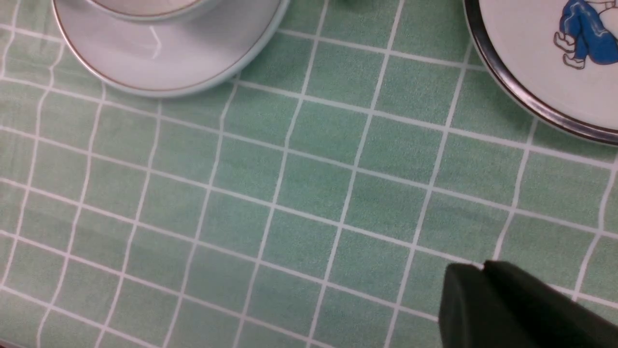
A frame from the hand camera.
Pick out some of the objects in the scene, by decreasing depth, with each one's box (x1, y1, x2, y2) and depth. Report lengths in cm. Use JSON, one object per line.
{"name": "white saucer", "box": [53, 0, 289, 98], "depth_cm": 29.6}
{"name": "green checkered tablecloth", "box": [0, 0, 618, 348], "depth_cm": 28.6}
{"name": "white saucer", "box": [464, 0, 618, 145], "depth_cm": 25.7}

